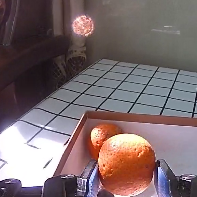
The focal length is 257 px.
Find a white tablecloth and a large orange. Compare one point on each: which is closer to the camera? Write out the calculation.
White tablecloth: at (162, 90), depth ~ 46.1 cm
Large orange: at (126, 163), depth ~ 13.5 cm
Depths: 13.5 < 46.1
Answer: large orange
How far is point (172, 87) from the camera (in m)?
0.47
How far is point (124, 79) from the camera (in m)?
0.50
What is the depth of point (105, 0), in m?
0.59
